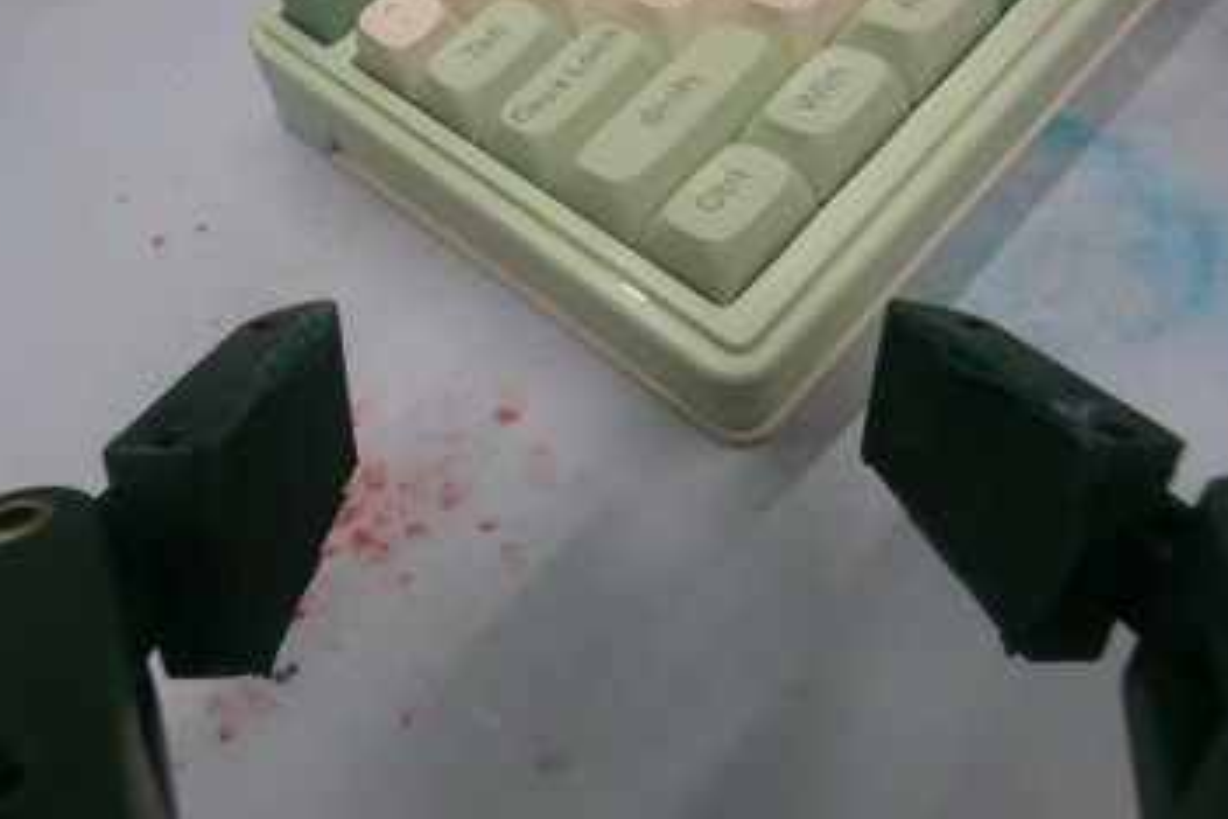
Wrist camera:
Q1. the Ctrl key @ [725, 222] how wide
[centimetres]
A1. 2.2 centimetres

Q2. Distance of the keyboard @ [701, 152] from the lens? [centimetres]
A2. 11.9 centimetres

